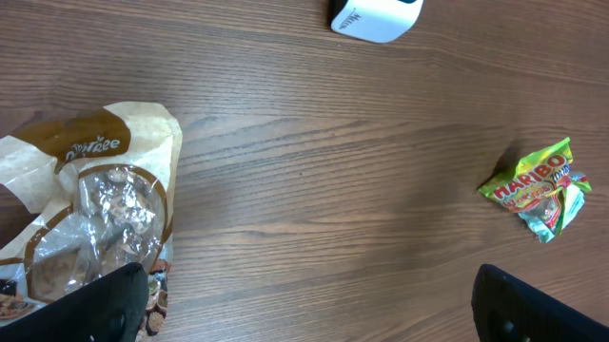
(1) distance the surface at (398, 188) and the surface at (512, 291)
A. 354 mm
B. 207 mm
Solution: A
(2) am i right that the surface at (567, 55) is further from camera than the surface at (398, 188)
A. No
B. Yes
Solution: B
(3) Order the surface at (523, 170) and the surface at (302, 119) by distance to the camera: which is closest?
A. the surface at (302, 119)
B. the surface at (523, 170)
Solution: A
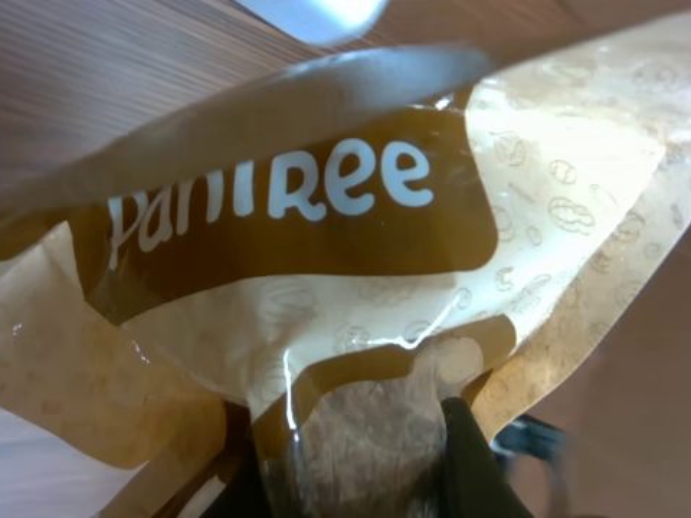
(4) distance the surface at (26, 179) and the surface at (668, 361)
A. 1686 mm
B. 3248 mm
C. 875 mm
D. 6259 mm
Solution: C
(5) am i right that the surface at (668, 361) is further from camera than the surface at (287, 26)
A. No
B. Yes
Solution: B
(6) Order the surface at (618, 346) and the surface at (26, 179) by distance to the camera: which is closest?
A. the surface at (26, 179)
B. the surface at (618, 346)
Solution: A
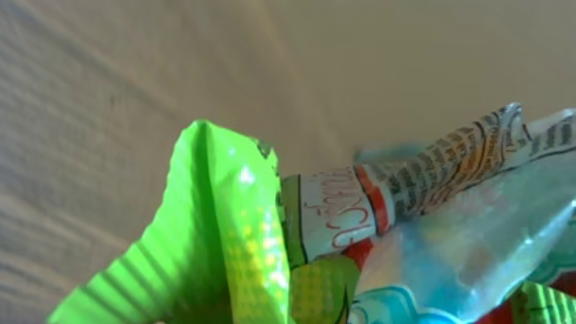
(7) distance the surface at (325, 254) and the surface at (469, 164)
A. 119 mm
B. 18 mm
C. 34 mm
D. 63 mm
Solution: C
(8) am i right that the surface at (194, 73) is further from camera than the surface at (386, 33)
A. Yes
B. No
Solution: B
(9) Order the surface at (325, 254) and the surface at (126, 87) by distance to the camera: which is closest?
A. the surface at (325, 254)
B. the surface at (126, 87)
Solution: A
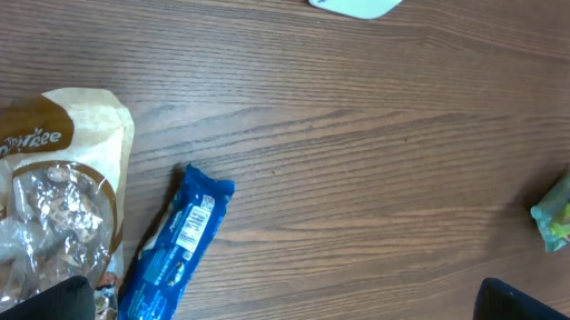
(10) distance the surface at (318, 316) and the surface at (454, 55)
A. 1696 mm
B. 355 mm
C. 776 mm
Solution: B
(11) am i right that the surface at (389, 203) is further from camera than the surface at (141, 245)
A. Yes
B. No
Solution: A
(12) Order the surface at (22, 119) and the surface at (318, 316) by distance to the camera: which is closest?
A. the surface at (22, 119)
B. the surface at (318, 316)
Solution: A
